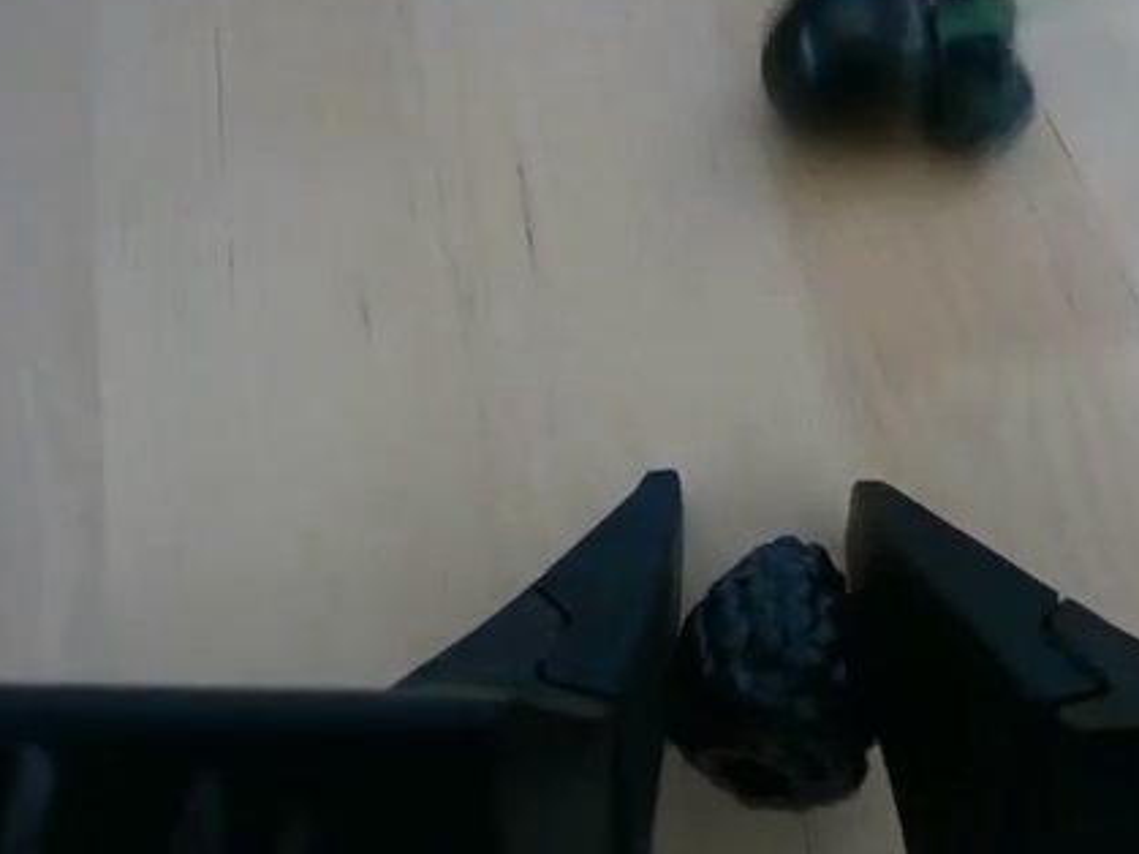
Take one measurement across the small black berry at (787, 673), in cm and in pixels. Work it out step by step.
Real span ≈ 1.7 cm
Edge pixels: (671, 696), (850, 662)
Span in the image = √((850 − 671)² + (696 − 662)²) = 182 px
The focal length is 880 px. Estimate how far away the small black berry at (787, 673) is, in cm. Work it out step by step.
Depth = focal length × real span / span in the image = 880 × 1.7 / 182 = 8.2 cm
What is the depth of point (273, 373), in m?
0.11
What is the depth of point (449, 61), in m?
0.13
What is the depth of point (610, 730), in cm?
6.2
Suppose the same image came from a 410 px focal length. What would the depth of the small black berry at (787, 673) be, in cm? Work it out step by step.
Depth = focal length × real span / span in the image = 410 × 1.7 / 182 = 3.8 cm
